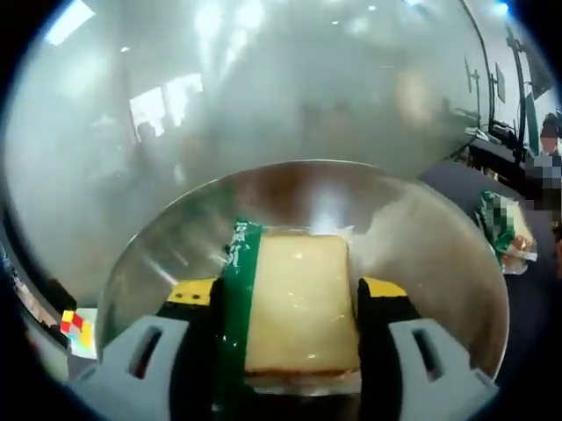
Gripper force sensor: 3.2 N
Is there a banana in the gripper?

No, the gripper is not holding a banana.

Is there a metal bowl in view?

Yes, there is a large, shiny metal bowl in view.

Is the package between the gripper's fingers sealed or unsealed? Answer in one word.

Sealed

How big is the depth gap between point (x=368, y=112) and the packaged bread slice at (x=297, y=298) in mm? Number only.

170

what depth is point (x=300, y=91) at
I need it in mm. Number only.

203

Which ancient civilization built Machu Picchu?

Machu Picchu was built by the Inca civilization.

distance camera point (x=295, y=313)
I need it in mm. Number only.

85

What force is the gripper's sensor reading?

The gripper's force sensor reads 3.2 N.

